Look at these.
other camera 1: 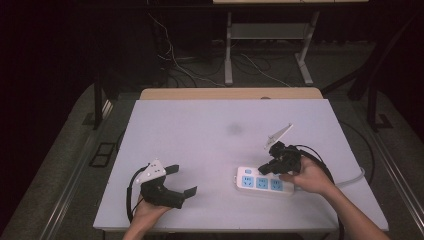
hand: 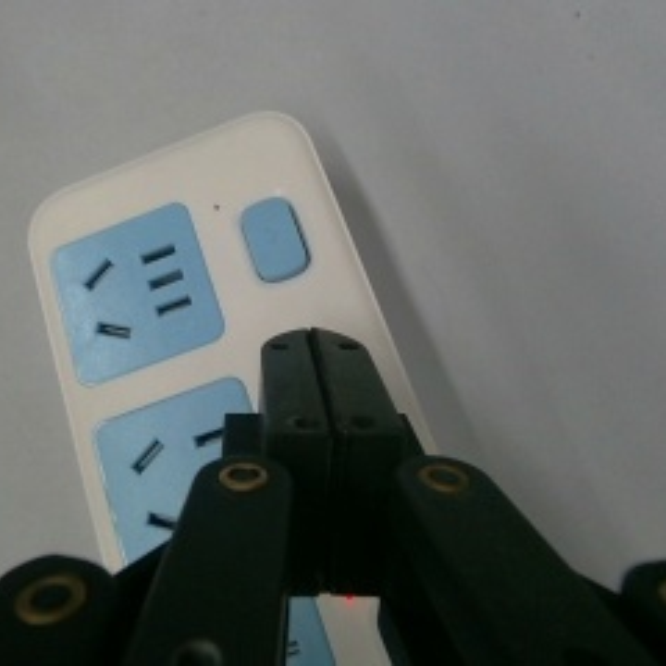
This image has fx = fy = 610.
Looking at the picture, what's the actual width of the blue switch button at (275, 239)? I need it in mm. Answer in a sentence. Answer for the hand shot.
The true width of the blue switch button at (275, 239) is 12 millimeters.
